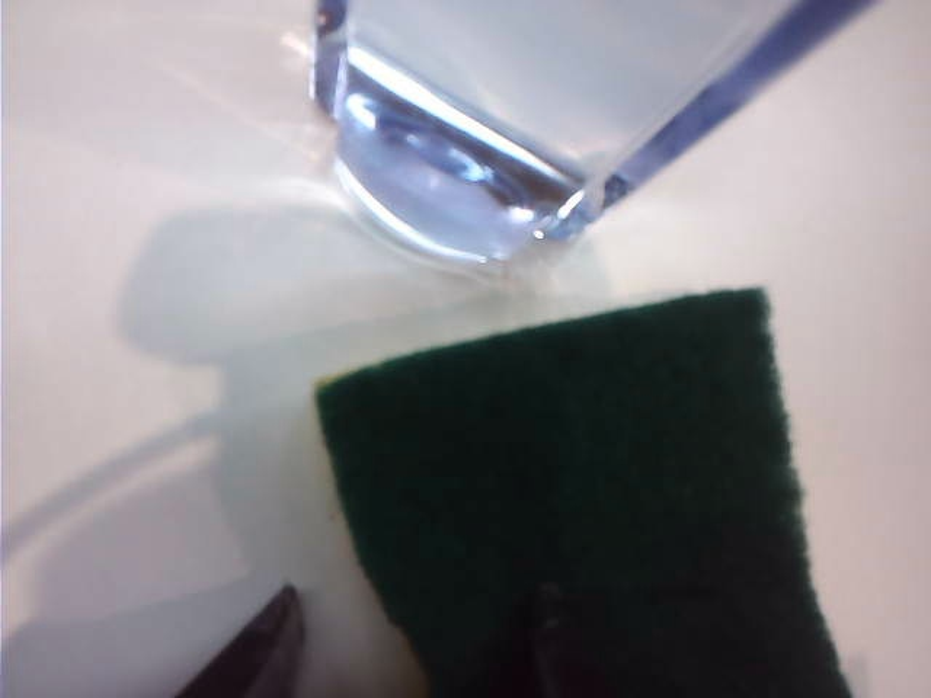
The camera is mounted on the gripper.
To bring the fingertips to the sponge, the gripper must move 3 centimetres to the right, 1 centimetre up and 2 centimetres forward.
